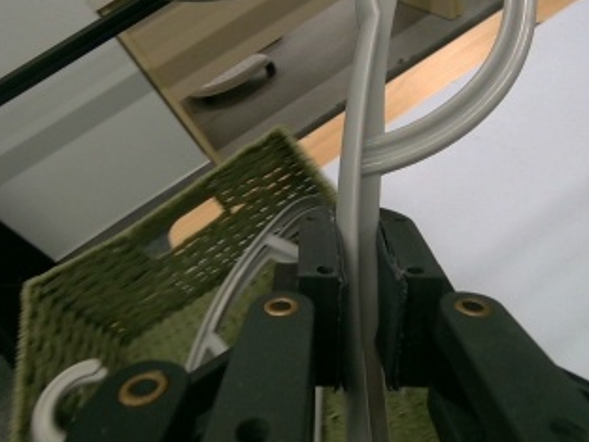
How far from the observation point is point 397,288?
0.258 ft

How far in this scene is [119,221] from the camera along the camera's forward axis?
1.53 m

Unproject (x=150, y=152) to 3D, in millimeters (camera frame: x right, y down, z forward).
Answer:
(-496, -238, 1431)

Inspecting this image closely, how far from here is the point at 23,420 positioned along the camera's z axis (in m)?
0.27

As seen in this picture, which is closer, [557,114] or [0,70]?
[557,114]

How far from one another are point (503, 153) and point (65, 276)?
41.8 centimetres

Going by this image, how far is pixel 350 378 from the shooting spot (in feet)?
0.29

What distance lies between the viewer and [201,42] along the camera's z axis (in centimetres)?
133.3

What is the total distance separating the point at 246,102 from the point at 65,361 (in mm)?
1636

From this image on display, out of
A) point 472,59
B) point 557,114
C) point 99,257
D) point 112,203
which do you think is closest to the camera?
point 99,257

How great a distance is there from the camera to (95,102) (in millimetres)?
1272

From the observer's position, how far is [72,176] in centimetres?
136.4

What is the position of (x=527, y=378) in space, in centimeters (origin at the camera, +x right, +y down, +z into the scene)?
(3.2, 2.2, 5.4)

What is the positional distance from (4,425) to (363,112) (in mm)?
1544

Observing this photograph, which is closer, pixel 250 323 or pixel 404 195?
pixel 250 323

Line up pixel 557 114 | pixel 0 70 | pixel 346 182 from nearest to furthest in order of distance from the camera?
pixel 346 182
pixel 557 114
pixel 0 70

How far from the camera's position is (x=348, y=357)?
90 mm

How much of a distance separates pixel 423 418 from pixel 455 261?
0.13 m

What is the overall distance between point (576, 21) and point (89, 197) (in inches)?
55.80

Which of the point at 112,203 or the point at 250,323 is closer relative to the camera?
the point at 250,323

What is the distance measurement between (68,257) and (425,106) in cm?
142.2

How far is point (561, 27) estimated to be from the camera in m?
0.47

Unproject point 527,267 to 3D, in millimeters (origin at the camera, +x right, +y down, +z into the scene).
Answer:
(185, 37, 315)
